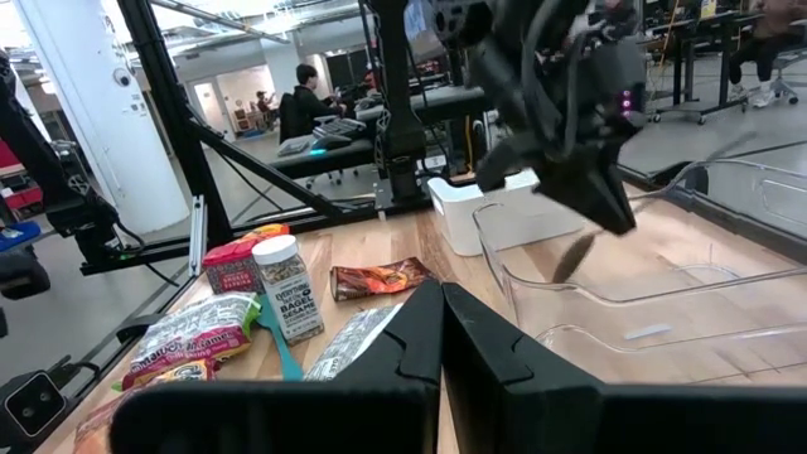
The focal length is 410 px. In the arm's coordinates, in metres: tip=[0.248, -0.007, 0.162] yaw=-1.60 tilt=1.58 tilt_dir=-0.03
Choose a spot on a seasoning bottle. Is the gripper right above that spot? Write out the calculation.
Seasoning bottle: pixel (281, 265)
Spot straight below the gripper: below the image
Offset right in the image ≈ -0.153 m
Offset up in the image ≈ 0.274 m
Image right, in the arm's axes = (cos(yaw), sin(yaw)) = (cos(-1.60), sin(-1.60)) = (-0.029, -1.000)
Image up, in the arm's axes = (-sin(yaw), cos(yaw)) = (1.000, -0.029)
Move = offset right × image right + offset up × image up = -0.153 × (-0.029, -1.000) + 0.274 × (1.000, -0.029) = (0.278, 0.145) m
Goal = tip + move = (0.248, -0.007) + (0.278, 0.145) = (0.526, 0.138) m
Distance to move = √(0.278² + 0.145²) = 0.314 m
Lined up (within 0.02 m)? 0.314 ≥ 0.02, so no
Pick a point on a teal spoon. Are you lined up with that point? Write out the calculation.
Teal spoon: pixel (286, 366)
Spot straight below the gripper: below the image
Offset right in the image ≈ -0.163 m
Offset up in the image ≈ 0.232 m
Image right, in the arm's axes = (cos(yaw), sin(yaw)) = (cos(-1.60), sin(-1.60)) = (-0.029, -1.000)
Image up, in the arm's axes = (-sin(yaw), cos(yaw)) = (1.000, -0.029)
Move = offset right × image right + offset up × image up = -0.163 × (-0.029, -1.000) + 0.232 × (1.000, -0.029) = (0.237, 0.156) m
Goal = tip + move = (0.248, -0.007) + (0.237, 0.156) = (0.485, 0.149) m
Distance to move = √(0.237² + 0.156²) = 0.284 m
Lined up (within 0.02 m)? 0.284 ≥ 0.02, so no
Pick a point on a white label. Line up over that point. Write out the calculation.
White label: pixel (290, 295)
Spot straight below the gripper: below the image
Offset right in the image ≈ -0.155 m
Offset up in the image ≈ 0.278 m
Image right, in the arm's axes = (cos(yaw), sin(yaw)) = (cos(-1.60), sin(-1.60)) = (-0.029, -1.000)
Image up, in the arm's axes = (-sin(yaw), cos(yaw)) = (1.000, -0.029)
Move = offset right × image right + offset up × image up = -0.155 × (-0.029, -1.000) + 0.278 × (1.000, -0.029) = (0.282, 0.147) m
Goal = tip + move = (0.248, -0.007) + (0.282, 0.147) = (0.530, 0.140) m
Distance to move = √(0.282² + 0.147²) = 0.318 m
Lined up to begin with (within 0.02 m)? 0.318 ≥ 0.02, so no
